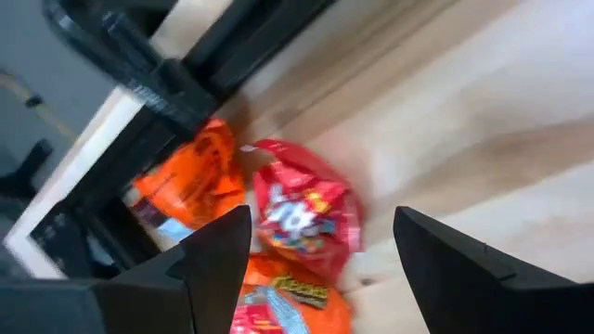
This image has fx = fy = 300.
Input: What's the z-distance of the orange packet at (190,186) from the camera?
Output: 12.3 cm
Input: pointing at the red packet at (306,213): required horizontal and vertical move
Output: left 0.7 cm, up 0.2 cm
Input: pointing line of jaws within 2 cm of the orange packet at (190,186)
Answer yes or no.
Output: no
